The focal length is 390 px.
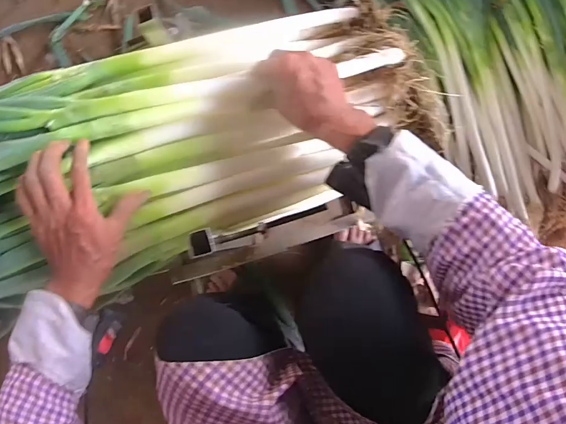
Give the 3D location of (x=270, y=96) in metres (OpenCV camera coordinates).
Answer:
(-0.014, -0.136, 0.444)

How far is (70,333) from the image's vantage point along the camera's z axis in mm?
310

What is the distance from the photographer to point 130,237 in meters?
0.42

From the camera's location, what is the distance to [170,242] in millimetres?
455

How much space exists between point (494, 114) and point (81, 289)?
0.75m

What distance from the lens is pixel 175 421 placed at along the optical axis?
1.099 ft

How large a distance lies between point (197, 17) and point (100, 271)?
738 mm

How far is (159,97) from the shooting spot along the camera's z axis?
1.358 ft

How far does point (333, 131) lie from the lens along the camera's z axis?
14.74 inches

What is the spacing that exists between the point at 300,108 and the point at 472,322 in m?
0.27

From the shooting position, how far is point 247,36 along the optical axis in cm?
48.7

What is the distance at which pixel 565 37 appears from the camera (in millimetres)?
567

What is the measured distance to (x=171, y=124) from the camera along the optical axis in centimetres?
43.1

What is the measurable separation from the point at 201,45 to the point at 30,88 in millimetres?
249

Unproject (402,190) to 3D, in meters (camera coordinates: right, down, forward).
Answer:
(0.106, -0.017, 0.334)

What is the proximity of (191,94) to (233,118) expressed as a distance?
0.196ft

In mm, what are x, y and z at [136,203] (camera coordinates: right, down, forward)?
(-156, -7, 396)
